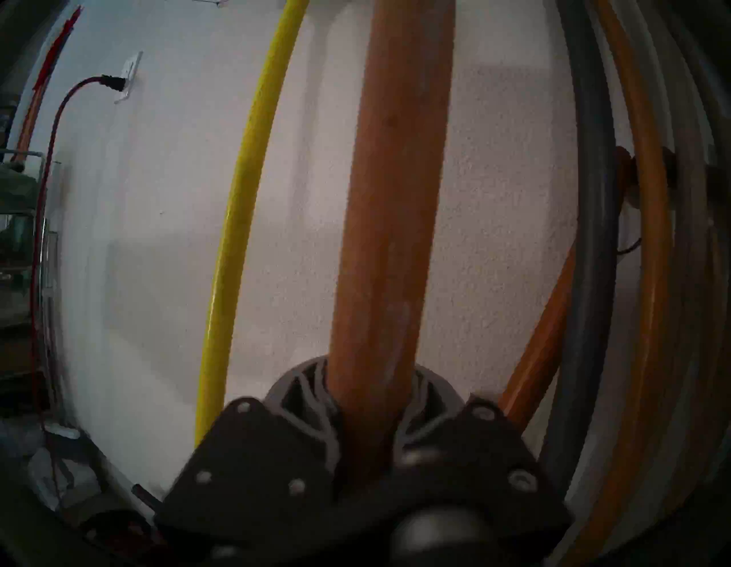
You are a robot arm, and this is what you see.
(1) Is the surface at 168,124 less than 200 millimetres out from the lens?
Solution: no
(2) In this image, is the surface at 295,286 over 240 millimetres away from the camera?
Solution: yes
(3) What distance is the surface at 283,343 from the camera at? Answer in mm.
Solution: Looks like 360 millimetres.
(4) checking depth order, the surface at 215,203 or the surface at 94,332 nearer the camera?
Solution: The nearer one is the surface at 215,203.
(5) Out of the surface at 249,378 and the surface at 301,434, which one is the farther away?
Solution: Farther: the surface at 249,378
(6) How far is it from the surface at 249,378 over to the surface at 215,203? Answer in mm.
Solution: Best guess: 257 millimetres.
